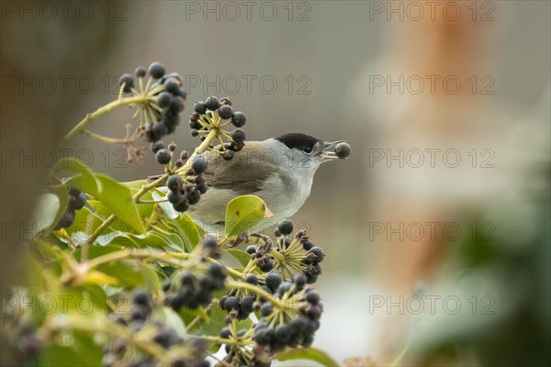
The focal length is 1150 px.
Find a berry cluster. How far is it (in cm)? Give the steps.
Position in the image: (162, 99)
Opposite edges: (149, 66), (165, 134)
Apparent span = sqrt((165 - 149)**2 + (134 - 66)**2) = 70 px
Physical span ~ 3.0 cm
Depth = focal length * physical span / apparent span = 1150 * 3.0 / 70 = 49.3 cm
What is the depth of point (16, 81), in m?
0.444
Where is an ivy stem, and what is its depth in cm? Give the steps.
Position in the image: (157, 183)
Opposite edges: (85, 241), (218, 133)
Apparent span = sqrt((218 - 85)**2 + (241 - 133)**2) = 171 px
Physical span ~ 8.0 cm
Depth = focal length * physical span / apparent span = 1150 * 8.0 / 171 = 53.8 cm
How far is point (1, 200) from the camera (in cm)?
43.9
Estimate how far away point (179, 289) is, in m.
0.471
